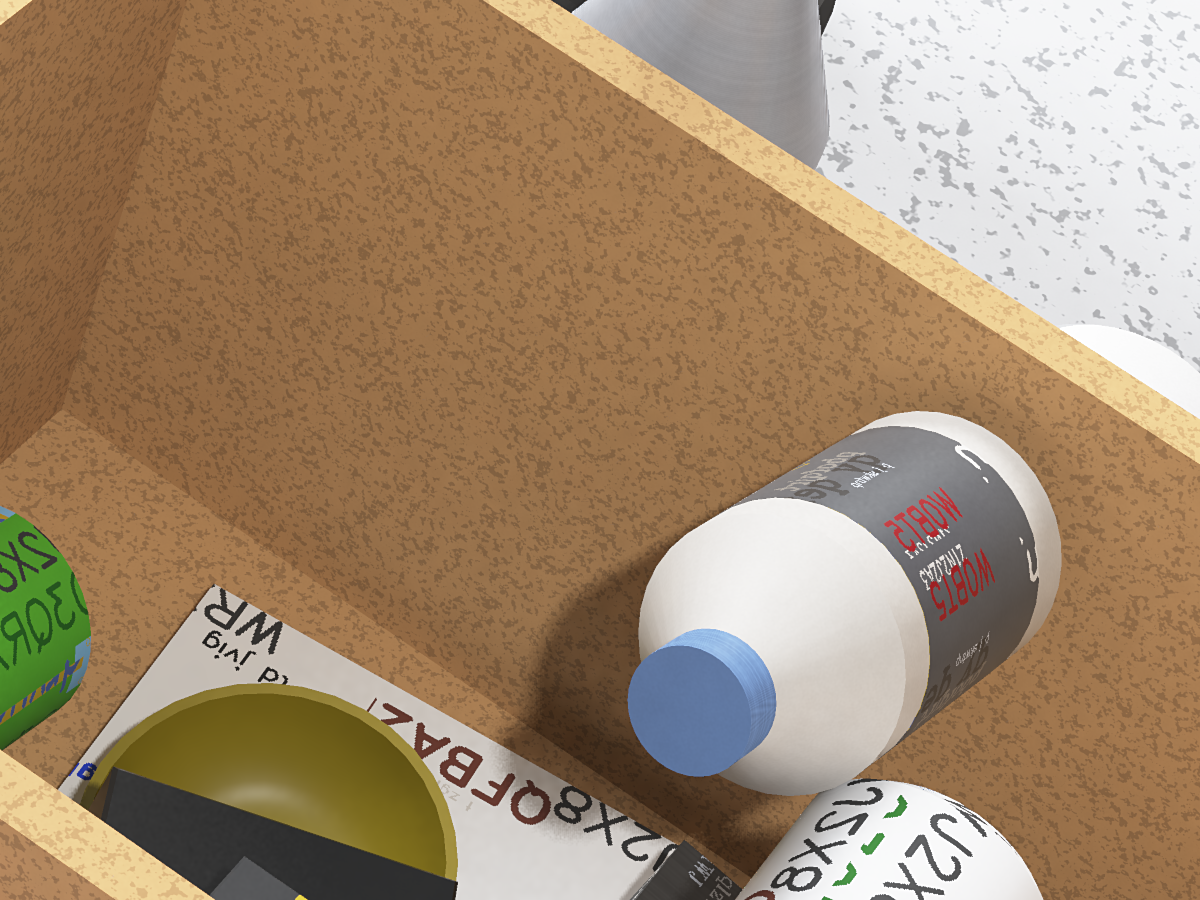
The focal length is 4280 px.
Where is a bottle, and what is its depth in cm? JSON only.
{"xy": [843, 605], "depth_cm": 94.9}
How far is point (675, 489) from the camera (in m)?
1.12
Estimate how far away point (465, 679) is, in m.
1.20
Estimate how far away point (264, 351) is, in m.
1.17
